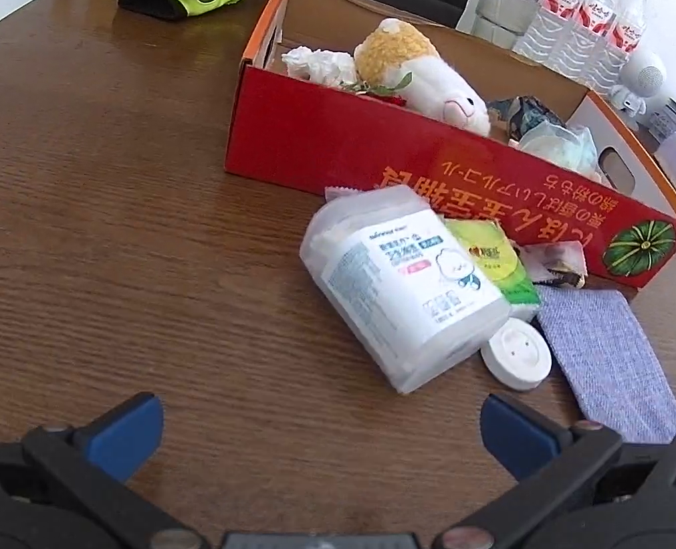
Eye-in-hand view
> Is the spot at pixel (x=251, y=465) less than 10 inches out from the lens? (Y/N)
Y
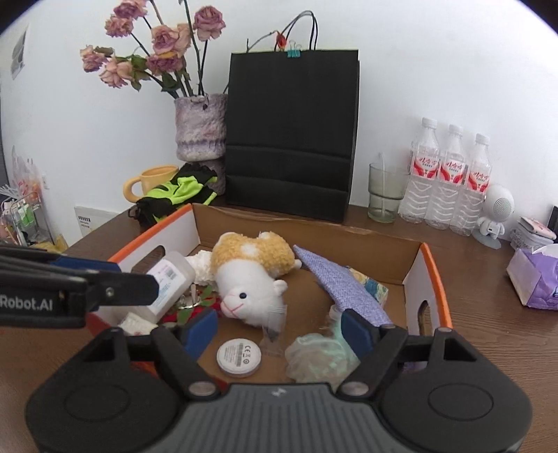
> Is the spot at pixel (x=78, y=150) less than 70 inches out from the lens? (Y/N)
Y
